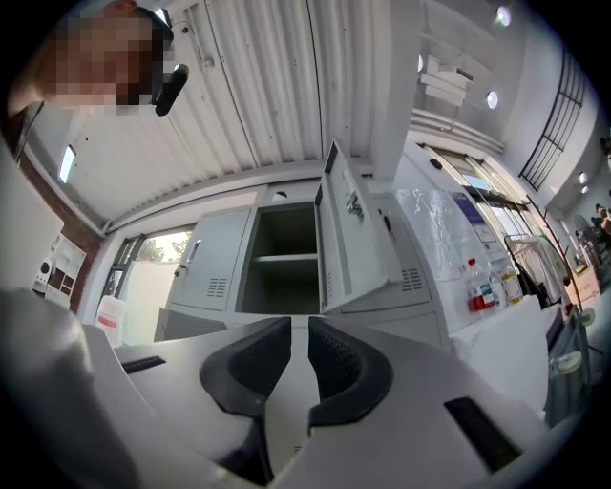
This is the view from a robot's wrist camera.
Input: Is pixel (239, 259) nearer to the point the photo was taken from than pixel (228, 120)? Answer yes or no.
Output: Yes
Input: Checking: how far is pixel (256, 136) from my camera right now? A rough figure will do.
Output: 46 inches
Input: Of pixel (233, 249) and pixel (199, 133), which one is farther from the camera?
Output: Pixel (199, 133)
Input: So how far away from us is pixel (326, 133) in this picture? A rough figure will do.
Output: 47 inches
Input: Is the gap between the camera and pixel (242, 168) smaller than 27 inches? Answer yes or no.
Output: No
